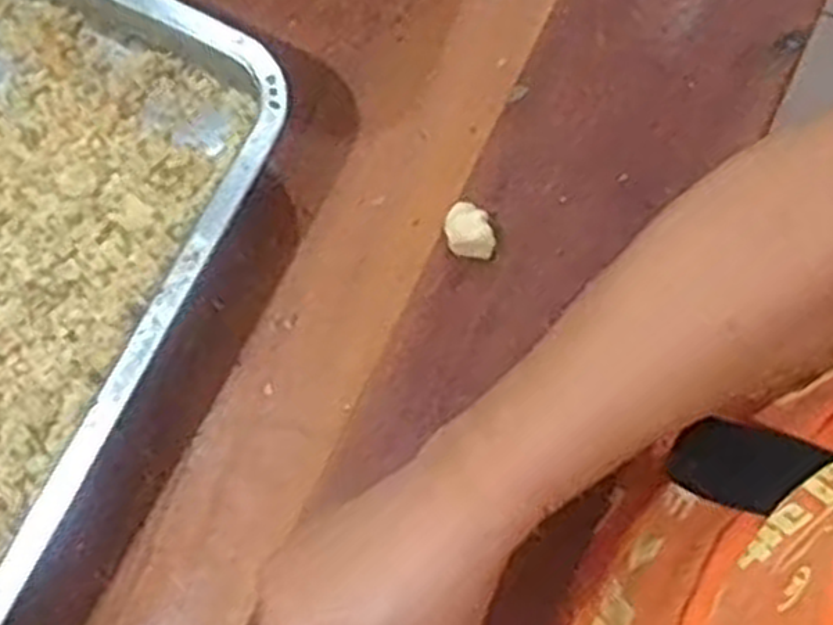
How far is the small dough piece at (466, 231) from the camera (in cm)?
50.0
